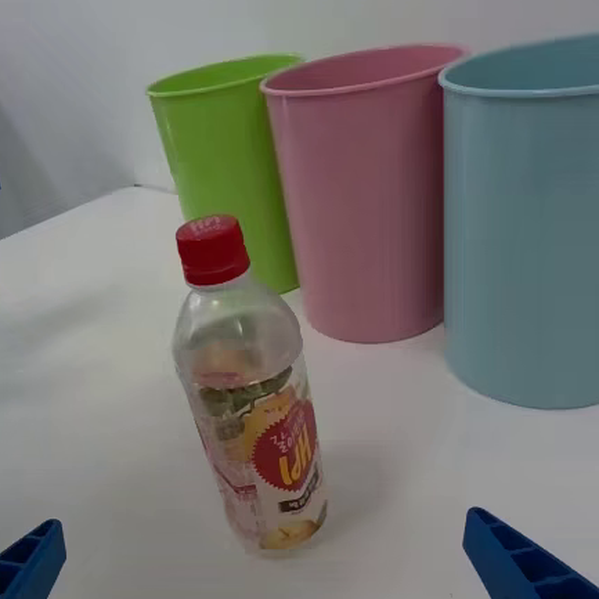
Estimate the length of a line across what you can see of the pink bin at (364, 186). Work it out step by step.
Real size ≈ 26.4 cm
Edges: (358, 51), (414, 335)
Size in pixels = √((414 − 358)² + (335 − 51)²) = 289 px
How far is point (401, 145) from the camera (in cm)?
39.6
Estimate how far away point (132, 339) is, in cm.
59.1
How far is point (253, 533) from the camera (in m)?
0.332
